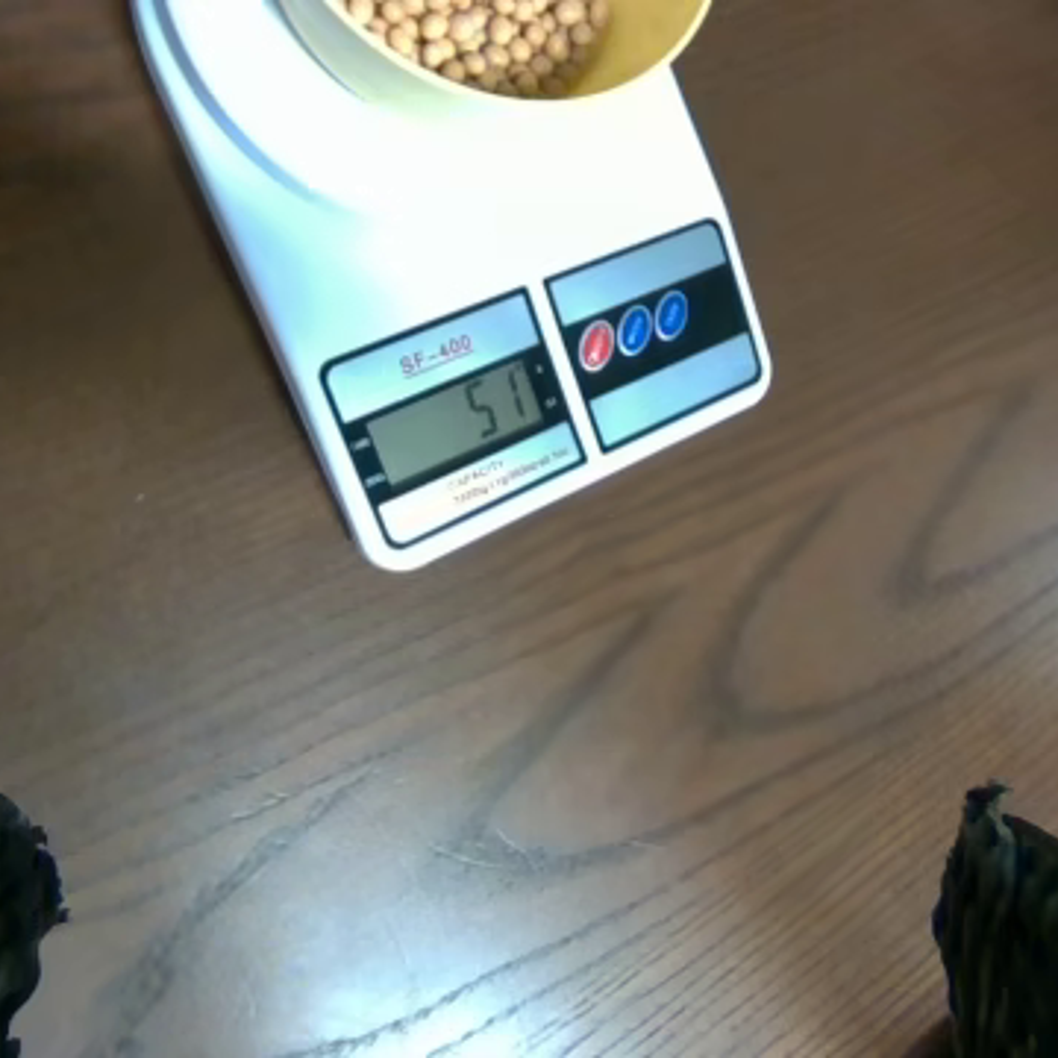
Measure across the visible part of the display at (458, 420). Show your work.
True span ≈ 5.0 cm
Opposite edges: (379, 454), (533, 388)
Span in pixels = √((533 − 379)² + (454 − 388)²) = 168 px
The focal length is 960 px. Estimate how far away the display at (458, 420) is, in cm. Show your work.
Distance from the camera = focal length × true span ÷ span in pixels = 960 × 5.0 ÷ 168 = 28.6 cm
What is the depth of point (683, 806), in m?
0.316
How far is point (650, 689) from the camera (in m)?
0.314
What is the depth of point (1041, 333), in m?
0.392
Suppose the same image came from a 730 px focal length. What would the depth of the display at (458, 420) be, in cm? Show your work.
Distance from the camera = focal length × true span ÷ span in pixels = 730 × 5.0 ÷ 168 = 21.7 cm
